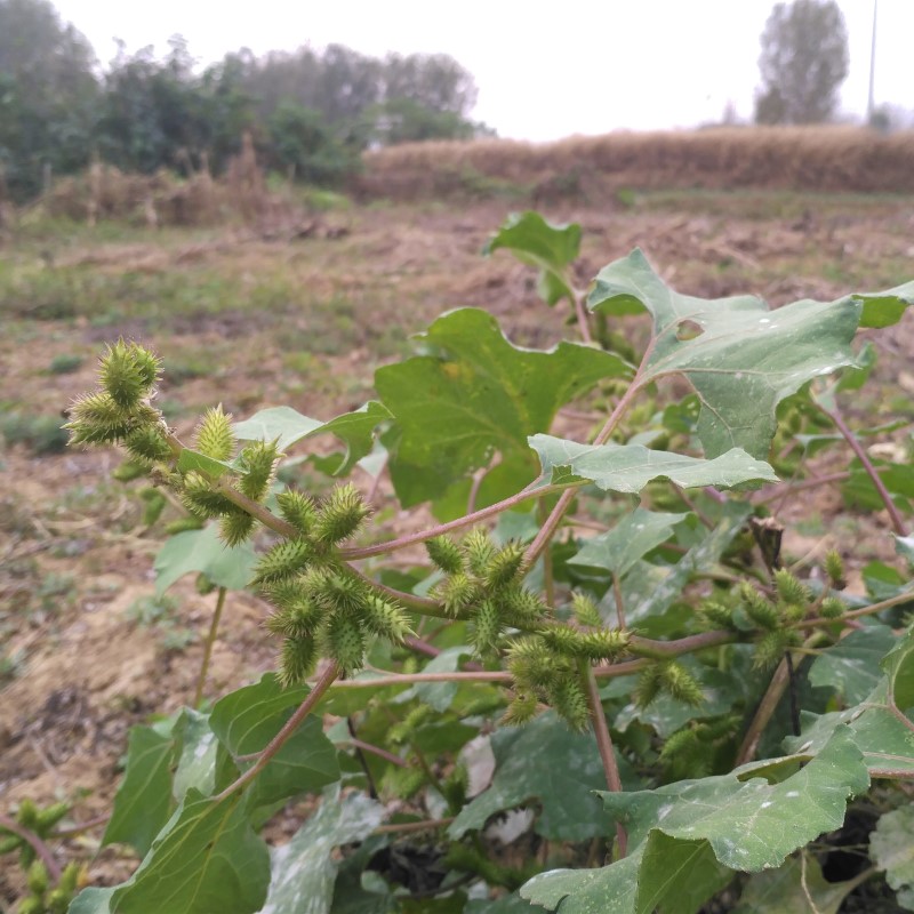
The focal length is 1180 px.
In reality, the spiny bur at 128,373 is 1.8 cm wide.
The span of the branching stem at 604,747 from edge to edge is 0.5 cm.
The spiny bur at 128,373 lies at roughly 35.0 cm from the camera.
